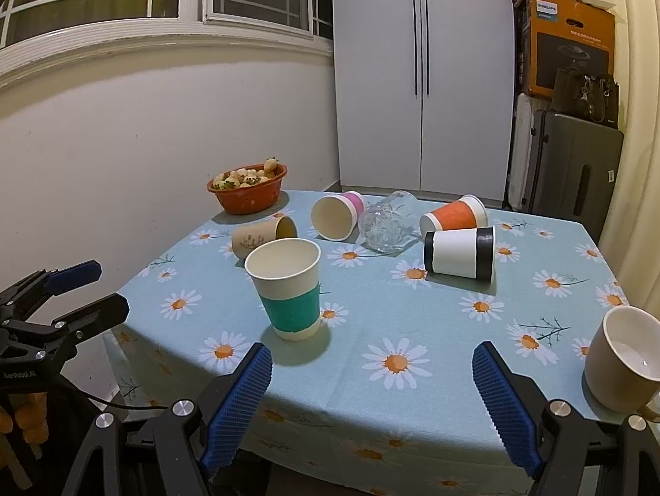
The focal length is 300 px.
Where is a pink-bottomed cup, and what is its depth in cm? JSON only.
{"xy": [336, 213], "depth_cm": 47.4}
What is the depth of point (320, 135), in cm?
156.5
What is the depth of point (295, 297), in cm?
27.6
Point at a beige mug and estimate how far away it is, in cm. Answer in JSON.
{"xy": [256, 233], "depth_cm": 41.0}
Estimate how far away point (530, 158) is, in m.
1.20
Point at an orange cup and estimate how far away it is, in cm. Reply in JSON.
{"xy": [467, 211], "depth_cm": 44.0}
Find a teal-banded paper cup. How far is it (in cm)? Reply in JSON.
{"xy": [292, 307], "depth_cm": 28.2}
